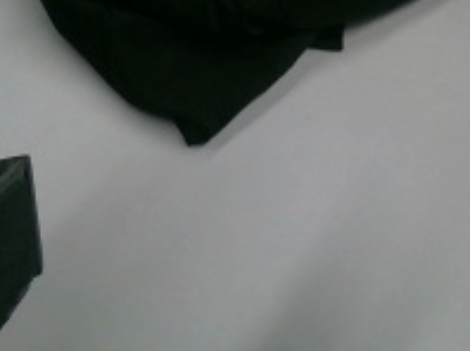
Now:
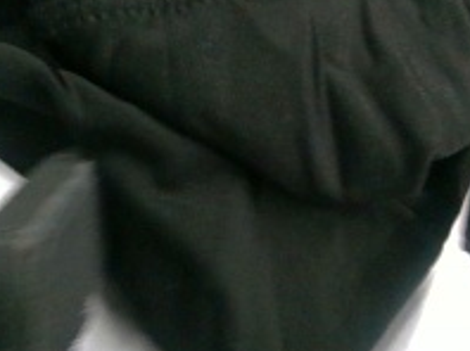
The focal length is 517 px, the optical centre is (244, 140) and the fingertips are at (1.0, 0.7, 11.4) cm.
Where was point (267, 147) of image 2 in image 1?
[191, 16]
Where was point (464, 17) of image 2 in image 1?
out of view
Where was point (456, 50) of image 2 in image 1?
out of view
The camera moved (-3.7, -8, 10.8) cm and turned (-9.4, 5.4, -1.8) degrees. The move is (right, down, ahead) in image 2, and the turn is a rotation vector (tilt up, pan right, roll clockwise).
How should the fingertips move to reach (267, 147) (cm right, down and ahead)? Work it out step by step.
Same point in image 1: (191, 16)
Lens distortion: small
Without the rotation = (191, 16) rotated by (9.4, -5.4, 1.8) degrees = (142, -83)
Disparity in y = -83 - 147 = -230 px
Pixels from centre = -83 - 140 = -223 px
Depth = (focal length * move down - pixels from centre * move ahead) / disparity = (517 * (-8) - (-223) * 10.8) / (-230) = (-4136 - (-2408.4)) / (-230) = -1727.6 / (-230) = 7.5 cm
Right of the camera = (x - centre x) * depth / focal length = (267 - 244) * 7.5 / 517 = 0.3 cm
Down from the camera = (y - centre y) * depth / focal length = (147 - 140) * 7.5 / 517 = 0.1 cm
Offset = (right, down, depth) - fingertips = (0.3, 0.1, 7.5) - (1.0, 0.7, 11.4) = (-0.7, -0.6, -3.9) cm
Between the fingers? maybe
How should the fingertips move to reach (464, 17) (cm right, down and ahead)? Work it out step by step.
Same point in image 1: out of view, so can't triangulate
Estimated depth: about 8.6 cm
Right of the camera = (x - centre x) * depth / focal length = (464 - 244) * 8.6 / 517 = 3.7 cm
Down from the camera = (y - centre y) * depth / focal length = (17 - 140) * 8.6 / 517 = -2.0 cm
Offset = (right, down, depth) - fingertips = (3.7, -2.0, 8.6) - (1.0, 0.7, 11.4) = (2.7, -2.7, -2.8) cm
Between the fingers? no
